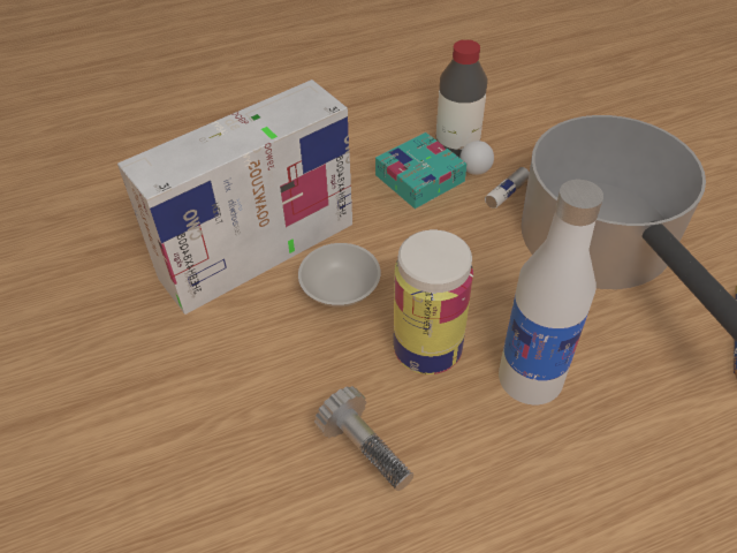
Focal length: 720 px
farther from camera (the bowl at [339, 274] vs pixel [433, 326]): the bowl at [339, 274]
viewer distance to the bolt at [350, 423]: 61.3 cm
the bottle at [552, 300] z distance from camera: 55.3 cm
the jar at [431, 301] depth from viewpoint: 59.5 cm
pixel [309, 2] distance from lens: 114.3 cm
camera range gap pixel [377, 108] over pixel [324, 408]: 34.5 cm
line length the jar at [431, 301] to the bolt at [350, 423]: 12.5 cm
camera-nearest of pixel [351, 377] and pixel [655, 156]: pixel [351, 377]
